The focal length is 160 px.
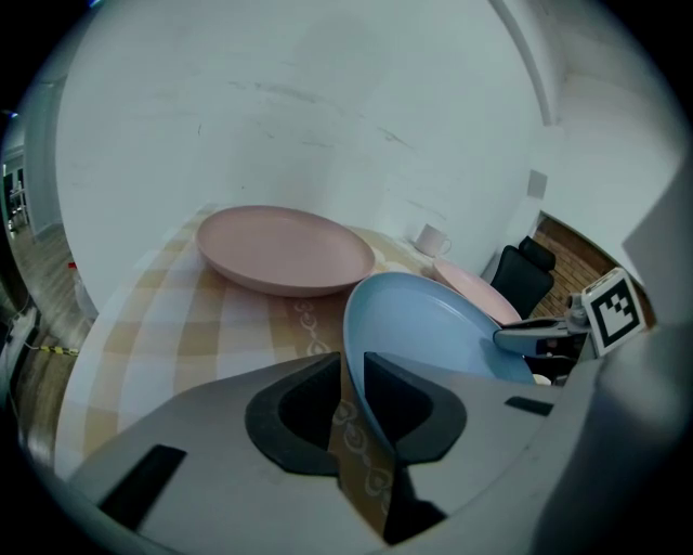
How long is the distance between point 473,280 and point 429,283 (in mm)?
308

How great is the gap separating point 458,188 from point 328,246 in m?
0.649

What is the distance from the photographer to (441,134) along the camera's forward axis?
0.400 metres

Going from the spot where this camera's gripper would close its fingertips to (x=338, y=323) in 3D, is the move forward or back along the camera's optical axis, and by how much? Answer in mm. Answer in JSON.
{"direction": "forward", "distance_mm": 46}

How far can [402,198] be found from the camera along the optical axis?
498 millimetres

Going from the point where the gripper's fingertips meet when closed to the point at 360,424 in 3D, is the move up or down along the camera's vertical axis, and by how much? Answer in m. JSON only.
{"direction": "down", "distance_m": 0.045}

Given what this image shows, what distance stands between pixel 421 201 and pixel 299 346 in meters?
0.603

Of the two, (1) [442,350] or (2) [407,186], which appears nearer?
(1) [442,350]

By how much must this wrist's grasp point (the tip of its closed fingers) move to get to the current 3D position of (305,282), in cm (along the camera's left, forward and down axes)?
(6.0, 7.9, -4.5)

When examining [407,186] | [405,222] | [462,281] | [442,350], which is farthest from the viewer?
[405,222]

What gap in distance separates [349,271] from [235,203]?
1.079ft

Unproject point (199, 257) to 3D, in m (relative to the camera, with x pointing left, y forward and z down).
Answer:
(0.182, 0.157, -0.022)

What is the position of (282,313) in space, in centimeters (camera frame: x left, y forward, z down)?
(6.3, 14.2, 3.6)

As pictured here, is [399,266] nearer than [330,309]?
No

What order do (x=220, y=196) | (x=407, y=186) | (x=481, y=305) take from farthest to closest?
(x=407, y=186), (x=481, y=305), (x=220, y=196)

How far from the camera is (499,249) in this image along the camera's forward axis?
1.151 metres

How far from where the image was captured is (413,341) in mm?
157

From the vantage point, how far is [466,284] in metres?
0.410

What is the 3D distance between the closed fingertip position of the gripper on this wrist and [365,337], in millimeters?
30

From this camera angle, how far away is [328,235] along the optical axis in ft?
1.006

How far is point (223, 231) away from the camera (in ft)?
0.630

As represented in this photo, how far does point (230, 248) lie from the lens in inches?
7.12

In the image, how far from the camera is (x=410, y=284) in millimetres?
200

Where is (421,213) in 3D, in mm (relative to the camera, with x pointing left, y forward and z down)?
(-269, 565, -234)

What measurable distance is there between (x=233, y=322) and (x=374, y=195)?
0.469 meters

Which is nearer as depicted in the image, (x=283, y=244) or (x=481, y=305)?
(x=283, y=244)

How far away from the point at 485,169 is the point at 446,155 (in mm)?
322
